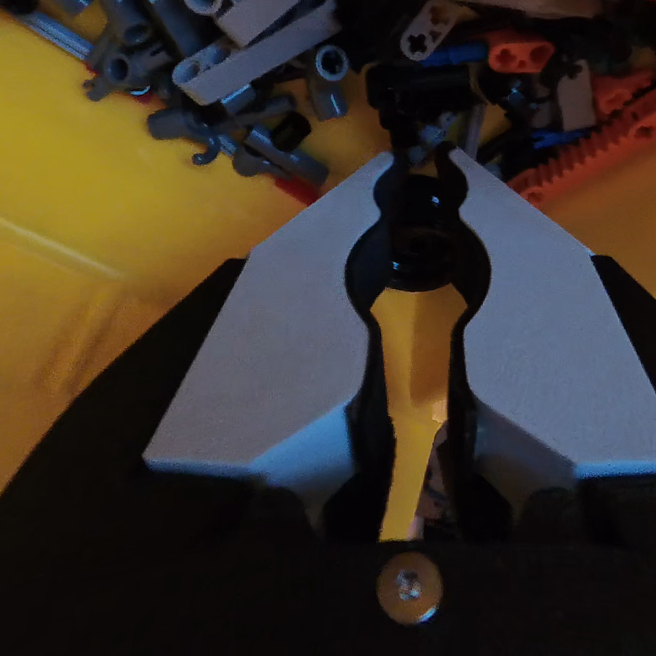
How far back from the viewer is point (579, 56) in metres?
0.102

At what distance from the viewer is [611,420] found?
0.068m

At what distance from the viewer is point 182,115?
0.134m

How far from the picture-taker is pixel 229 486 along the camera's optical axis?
0.235 feet

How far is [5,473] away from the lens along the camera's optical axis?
115mm

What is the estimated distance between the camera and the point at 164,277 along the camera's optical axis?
13.7 centimetres

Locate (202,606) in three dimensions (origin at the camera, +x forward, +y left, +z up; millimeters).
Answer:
(59, 10, -23)

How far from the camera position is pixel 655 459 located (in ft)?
0.208

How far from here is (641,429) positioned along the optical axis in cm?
6.6

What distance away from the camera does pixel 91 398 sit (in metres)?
0.083
